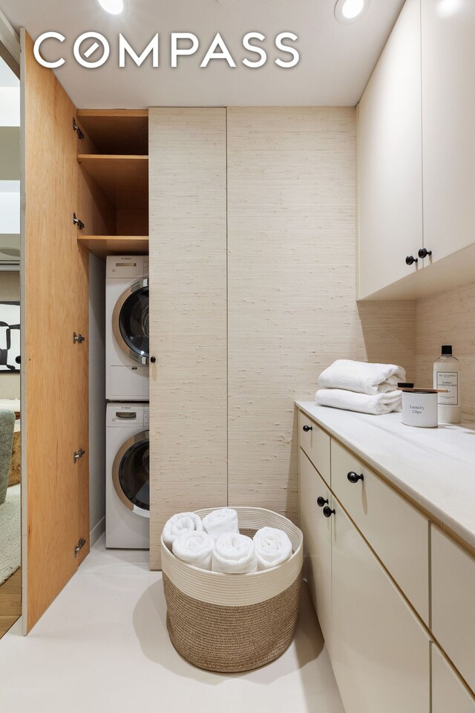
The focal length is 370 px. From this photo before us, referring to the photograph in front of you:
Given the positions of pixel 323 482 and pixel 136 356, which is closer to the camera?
pixel 323 482

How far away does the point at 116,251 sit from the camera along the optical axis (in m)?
2.31

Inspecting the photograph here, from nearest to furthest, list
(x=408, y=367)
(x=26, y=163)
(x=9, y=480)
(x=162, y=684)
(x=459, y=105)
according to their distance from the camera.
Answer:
(x=459, y=105)
(x=162, y=684)
(x=26, y=163)
(x=408, y=367)
(x=9, y=480)

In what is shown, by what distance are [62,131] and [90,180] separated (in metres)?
0.44

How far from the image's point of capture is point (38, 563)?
5.21 feet

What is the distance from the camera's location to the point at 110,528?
7.13 ft

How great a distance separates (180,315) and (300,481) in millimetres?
1078

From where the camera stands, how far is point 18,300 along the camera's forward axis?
4215mm

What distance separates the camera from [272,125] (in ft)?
6.48

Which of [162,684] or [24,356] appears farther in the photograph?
[24,356]

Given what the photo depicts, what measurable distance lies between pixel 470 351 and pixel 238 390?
3.55 ft

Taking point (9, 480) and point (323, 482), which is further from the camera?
point (9, 480)

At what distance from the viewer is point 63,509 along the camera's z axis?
1.83 meters

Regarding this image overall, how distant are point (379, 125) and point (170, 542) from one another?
2028 millimetres

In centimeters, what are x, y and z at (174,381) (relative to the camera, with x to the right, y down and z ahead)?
(-34, 14, 199)

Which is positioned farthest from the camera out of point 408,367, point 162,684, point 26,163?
point 408,367

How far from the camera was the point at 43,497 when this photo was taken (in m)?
1.65

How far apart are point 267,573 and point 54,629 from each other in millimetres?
978

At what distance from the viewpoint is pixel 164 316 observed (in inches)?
78.2

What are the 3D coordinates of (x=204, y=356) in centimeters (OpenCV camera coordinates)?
(-18, 0, 199)

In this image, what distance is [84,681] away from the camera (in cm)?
130

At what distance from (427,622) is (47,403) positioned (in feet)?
5.35

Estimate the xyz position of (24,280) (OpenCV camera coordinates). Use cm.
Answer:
(-88, -31, 152)
